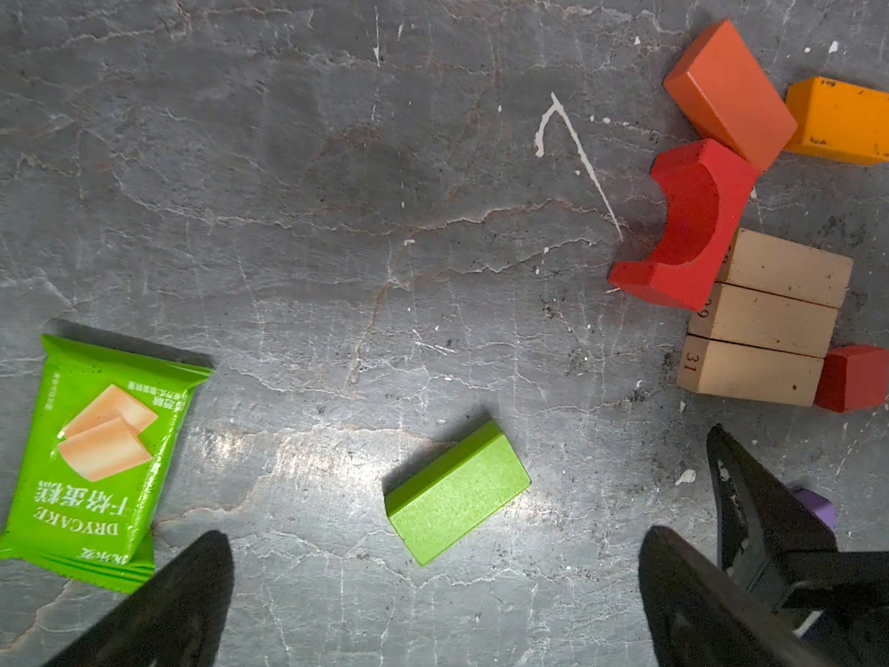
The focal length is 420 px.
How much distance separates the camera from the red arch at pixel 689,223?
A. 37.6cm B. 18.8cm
B

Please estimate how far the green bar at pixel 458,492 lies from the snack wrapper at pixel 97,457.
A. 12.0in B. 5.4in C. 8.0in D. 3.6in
B

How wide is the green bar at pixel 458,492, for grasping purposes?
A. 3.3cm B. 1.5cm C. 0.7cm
A

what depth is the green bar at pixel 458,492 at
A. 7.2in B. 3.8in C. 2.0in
A

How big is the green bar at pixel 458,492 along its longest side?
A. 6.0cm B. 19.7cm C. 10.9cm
A

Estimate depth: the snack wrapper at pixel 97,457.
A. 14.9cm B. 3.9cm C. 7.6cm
A

